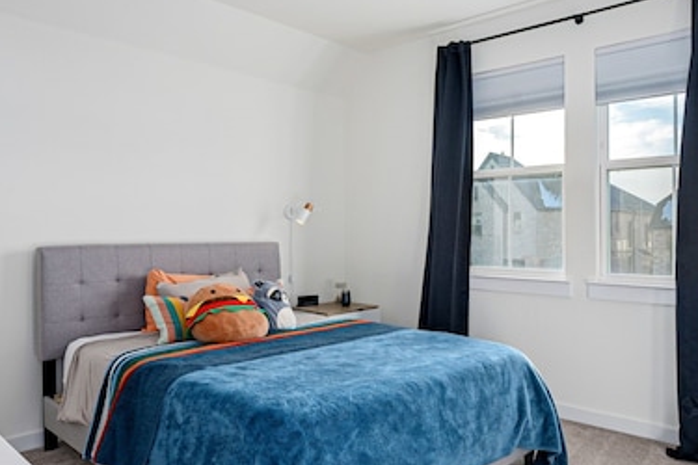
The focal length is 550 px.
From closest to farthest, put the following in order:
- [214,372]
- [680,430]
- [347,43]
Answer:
[214,372] → [680,430] → [347,43]

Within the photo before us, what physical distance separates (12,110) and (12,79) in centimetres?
17

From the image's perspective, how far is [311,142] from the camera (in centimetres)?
469

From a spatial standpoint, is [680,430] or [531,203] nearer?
[680,430]

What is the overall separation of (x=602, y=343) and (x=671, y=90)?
5.08 feet

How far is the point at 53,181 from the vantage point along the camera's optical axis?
3265 millimetres

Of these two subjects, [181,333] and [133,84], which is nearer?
[181,333]

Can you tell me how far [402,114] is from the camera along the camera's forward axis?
4472 millimetres

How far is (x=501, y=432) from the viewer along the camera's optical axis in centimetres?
237

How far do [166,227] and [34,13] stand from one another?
4.62 feet

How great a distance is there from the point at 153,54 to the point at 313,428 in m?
2.89

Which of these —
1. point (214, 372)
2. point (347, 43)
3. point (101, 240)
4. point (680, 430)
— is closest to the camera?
point (214, 372)

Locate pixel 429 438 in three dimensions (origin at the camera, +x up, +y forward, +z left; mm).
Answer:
(-770, 2033, -301)

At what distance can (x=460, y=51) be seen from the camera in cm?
400

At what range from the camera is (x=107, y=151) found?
3.49 meters

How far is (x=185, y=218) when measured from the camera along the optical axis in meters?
3.85

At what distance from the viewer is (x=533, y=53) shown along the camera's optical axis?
12.2 ft

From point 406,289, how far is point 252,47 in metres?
2.15

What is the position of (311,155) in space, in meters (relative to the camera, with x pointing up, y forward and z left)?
(0.64, 4.68, 0.30)

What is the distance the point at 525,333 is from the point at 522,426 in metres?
1.30

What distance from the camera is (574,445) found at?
3.09 m

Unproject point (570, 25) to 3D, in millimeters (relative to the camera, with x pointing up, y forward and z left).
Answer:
(1322, 3533, -1420)

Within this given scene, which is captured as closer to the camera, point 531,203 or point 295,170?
point 531,203
